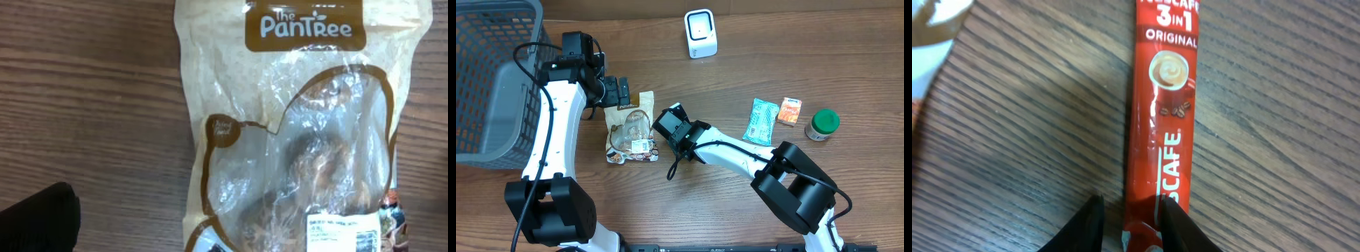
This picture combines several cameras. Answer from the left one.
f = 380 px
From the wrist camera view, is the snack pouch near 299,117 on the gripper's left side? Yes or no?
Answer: No.
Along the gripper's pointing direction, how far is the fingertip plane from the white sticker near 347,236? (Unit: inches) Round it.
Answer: 4 in.
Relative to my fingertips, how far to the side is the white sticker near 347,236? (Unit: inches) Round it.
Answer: Right by 2 in.
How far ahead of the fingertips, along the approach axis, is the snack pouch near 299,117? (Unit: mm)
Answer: 120 mm.
